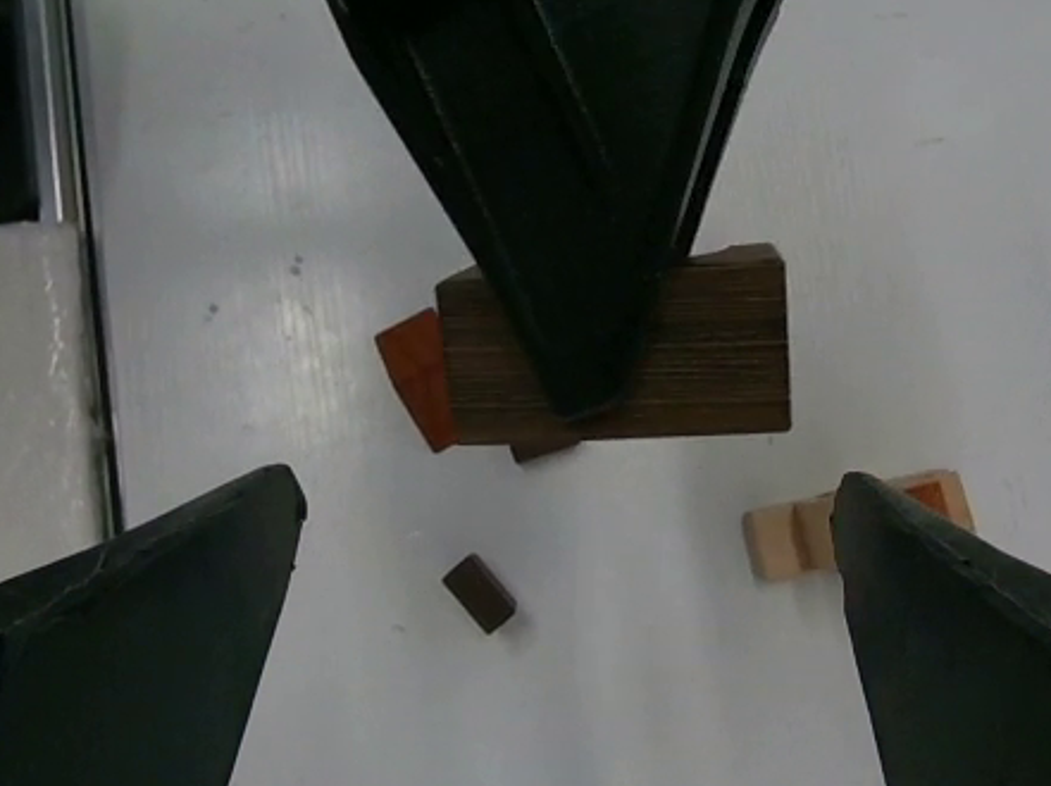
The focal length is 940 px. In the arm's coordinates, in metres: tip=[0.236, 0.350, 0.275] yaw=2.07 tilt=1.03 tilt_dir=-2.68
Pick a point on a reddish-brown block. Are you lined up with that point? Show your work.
Reddish-brown block: at (411, 384)
Spot straight below the gripper: (550, 508)
Offset right in the picture ≈ -0.058 m
Offset up in the picture ≈ 0.050 m
Picture right, in the arm's axes = (cos(yaw), sin(yaw)) = (cos(2.07), sin(2.07)) = (-0.479, 0.878)
Picture up, in the arm's axes = (-sin(yaw), cos(yaw)) = (-0.878, -0.479)
Move = offset right × picture right + offset up × picture up = -0.058 × (-0.479, 0.878) + 0.050 × (-0.878, -0.479) = (-0.016, -0.075) m
New position = tip + move = (0.236, 0.350) + (-0.016, -0.075) = (0.220, 0.275) m
Distance to move = √((-0.016)² + (-0.075)²) = 0.077 m
Lined up (within 0.02 m)? 0.077 ≥ 0.02, so no
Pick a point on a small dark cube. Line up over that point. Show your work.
Small dark cube: at (482, 591)
Spot straight below the gripper: (550, 508)
Offset right in the picture ≈ -0.027 m
Offset up in the picture ≈ -0.033 m
Picture right, in the arm's axes = (cos(yaw), sin(yaw)) = (cos(2.07), sin(2.07)) = (-0.479, 0.878)
Picture up, in the arm's axes = (-sin(yaw), cos(yaw)) = (-0.878, -0.479)
Move = offset right × picture right + offset up × picture up = -0.027 × (-0.479, 0.878) + (-0.033) × (-0.878, -0.479) = (0.042, -0.008) m
New position = tip + move = (0.236, 0.350) + (0.042, -0.008) = (0.278, 0.342) m
Distance to move = √(0.042² + (-0.008)²) = 0.043 m
Lined up already (within 0.02 m)? 0.043 ≥ 0.02, so no
